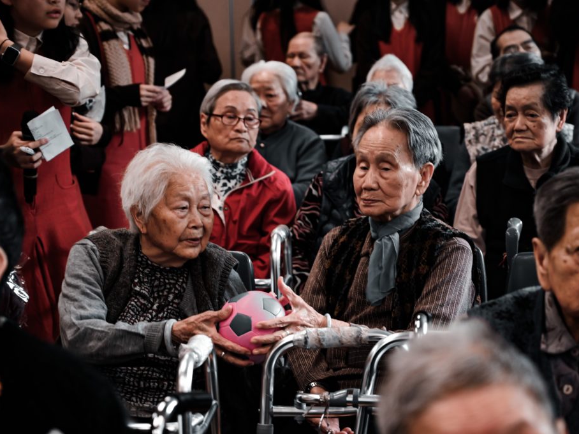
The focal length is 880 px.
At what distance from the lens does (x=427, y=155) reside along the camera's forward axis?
9.39 feet

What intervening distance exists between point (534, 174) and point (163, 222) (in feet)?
5.54

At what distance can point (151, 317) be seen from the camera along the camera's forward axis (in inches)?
105

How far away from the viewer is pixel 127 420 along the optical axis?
161 cm

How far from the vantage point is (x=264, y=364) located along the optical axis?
7.30ft

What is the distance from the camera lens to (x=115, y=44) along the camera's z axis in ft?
14.1

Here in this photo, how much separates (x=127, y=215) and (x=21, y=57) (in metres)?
0.94

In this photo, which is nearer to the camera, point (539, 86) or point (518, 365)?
point (518, 365)

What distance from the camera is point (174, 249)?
272cm

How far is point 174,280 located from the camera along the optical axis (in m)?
2.75

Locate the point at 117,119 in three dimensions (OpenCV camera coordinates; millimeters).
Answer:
(-847, -479, 4328)

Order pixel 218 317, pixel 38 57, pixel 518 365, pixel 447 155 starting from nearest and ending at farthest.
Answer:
pixel 518 365 → pixel 218 317 → pixel 38 57 → pixel 447 155

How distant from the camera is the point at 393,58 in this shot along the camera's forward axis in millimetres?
5187

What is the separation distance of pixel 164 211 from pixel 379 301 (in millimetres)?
717

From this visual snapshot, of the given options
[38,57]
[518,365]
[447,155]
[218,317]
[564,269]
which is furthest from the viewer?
[447,155]

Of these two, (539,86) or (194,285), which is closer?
(194,285)

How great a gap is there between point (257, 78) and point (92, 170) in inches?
45.5

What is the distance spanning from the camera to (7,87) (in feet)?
11.3

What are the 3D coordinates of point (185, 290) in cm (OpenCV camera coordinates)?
(-32, 23, 272)

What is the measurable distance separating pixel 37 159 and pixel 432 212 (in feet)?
5.20

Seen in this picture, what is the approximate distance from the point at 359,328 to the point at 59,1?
6.30 feet

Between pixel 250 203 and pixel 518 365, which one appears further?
pixel 250 203

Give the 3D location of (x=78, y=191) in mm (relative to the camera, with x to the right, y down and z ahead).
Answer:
(-902, -109, 3771)
